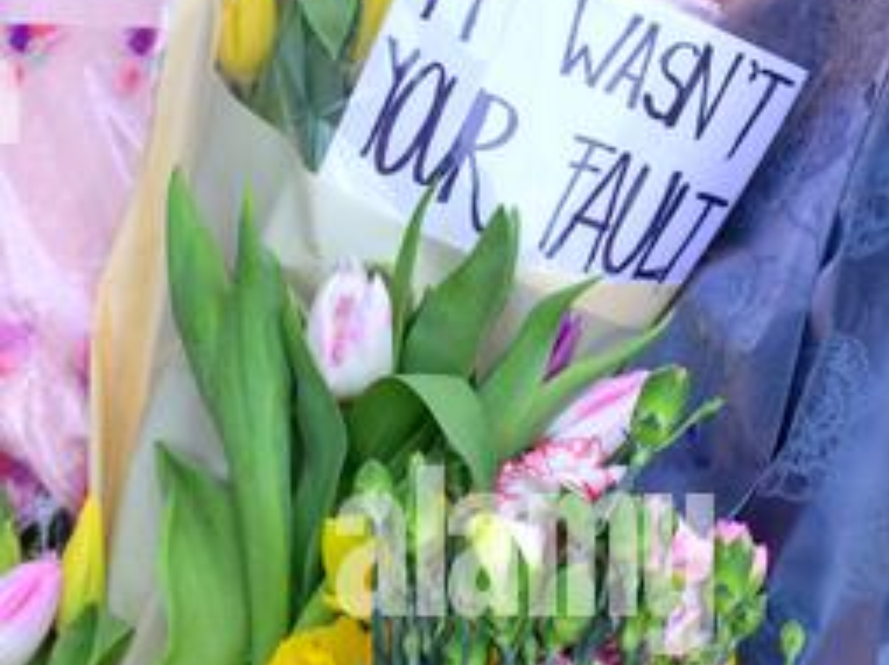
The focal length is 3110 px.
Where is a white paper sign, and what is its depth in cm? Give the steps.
Location: (558, 103)
Edge pixels: (376, 43), (754, 169)
Apparent span = sqrt((754 - 376)^2 + (169 - 43)^2) = 398 px
Real span ≈ 14.7 cm
Distance = focal length * real span / apparent span = 3110 * 14.7 / 398 = 114.9 cm
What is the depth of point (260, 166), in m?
1.160
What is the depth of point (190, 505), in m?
1.160
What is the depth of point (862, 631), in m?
1.162
